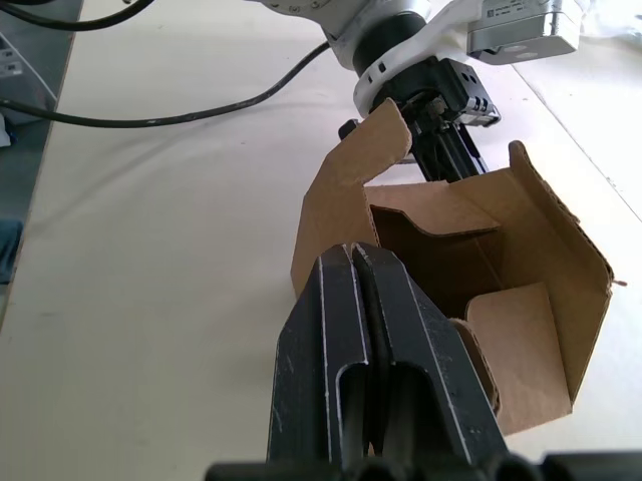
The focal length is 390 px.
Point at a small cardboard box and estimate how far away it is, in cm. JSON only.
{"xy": [500, 255], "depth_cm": 14.1}
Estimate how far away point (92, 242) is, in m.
0.195
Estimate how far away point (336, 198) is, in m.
0.123
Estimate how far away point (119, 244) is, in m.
0.196
